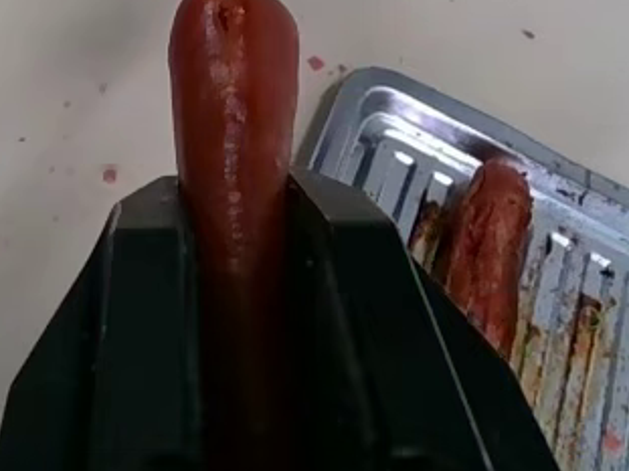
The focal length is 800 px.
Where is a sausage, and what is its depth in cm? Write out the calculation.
Pixel: (488, 233)
Edges: (451, 252), (520, 262)
Size in the image = sqrt((520 - 451)**2 + (262 - 252)**2) = 70 px
True size ~ 1.6 cm
Distance from the camera = focal length * true size / size in the image = 800 * 1.6 / 70 = 18.3 cm
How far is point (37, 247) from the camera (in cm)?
19.2
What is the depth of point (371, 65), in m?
0.24
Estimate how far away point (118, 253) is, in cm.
7.2
